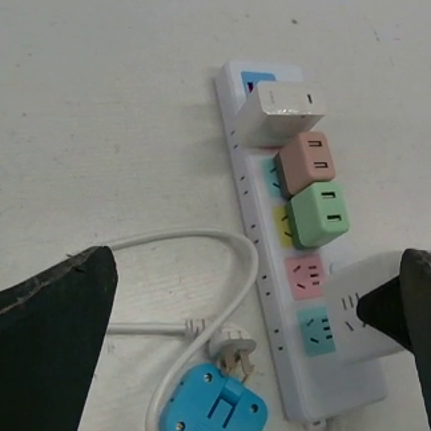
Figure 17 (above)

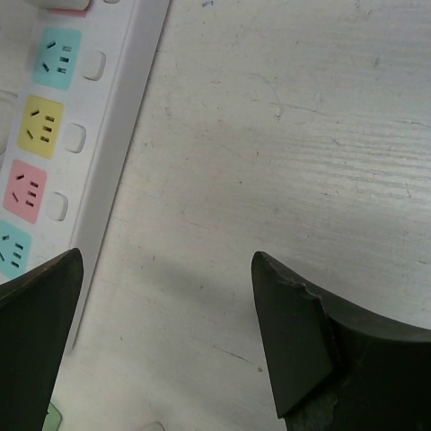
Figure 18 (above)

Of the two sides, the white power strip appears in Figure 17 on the right.
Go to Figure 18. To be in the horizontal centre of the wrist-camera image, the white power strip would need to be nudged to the right.
